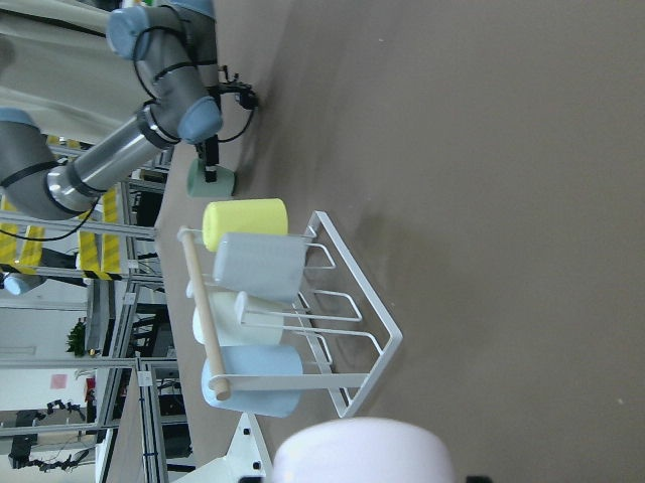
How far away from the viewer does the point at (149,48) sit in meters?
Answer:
0.699 metres.
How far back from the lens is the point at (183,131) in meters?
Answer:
Depth: 0.736 metres.
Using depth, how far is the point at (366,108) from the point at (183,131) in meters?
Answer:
Around 0.323 metres.
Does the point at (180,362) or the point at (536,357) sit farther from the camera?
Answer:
The point at (180,362), I'd say.
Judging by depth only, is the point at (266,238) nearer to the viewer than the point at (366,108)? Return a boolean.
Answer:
true
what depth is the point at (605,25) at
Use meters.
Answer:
About 0.313 metres.
